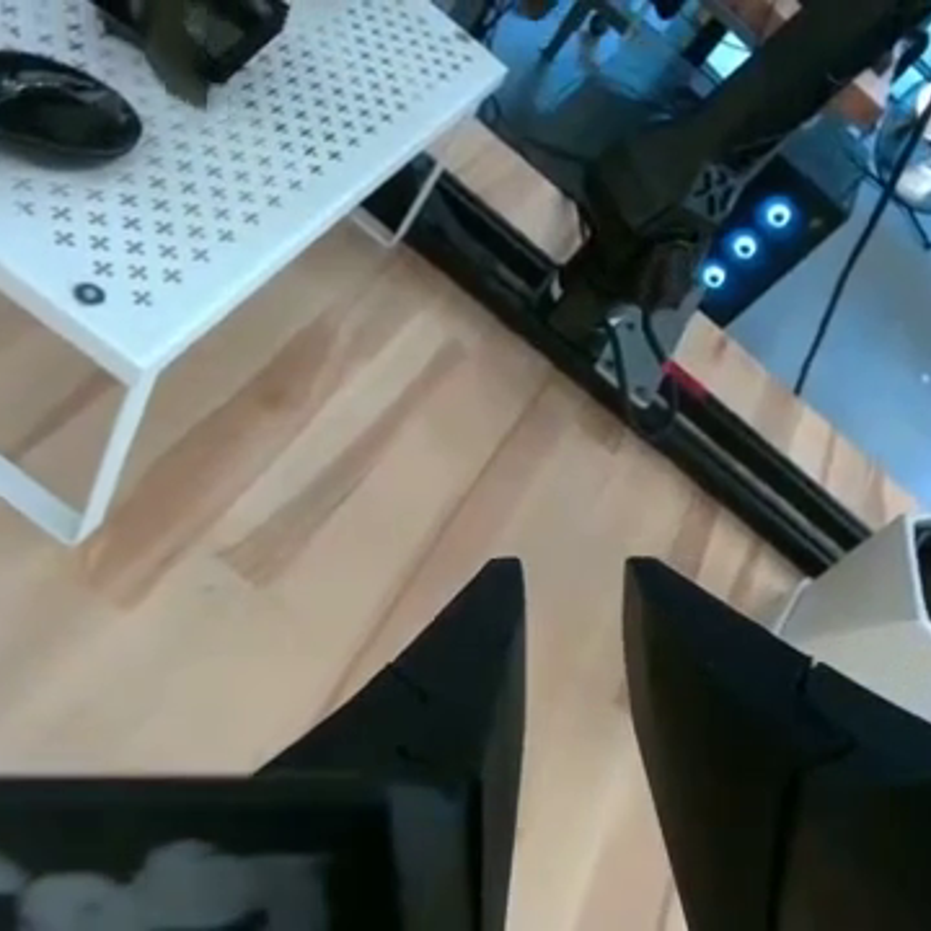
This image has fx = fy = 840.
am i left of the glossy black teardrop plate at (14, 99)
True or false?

false

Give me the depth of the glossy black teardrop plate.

Looks like 277 millimeters.

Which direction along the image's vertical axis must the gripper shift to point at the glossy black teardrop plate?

Should be up.

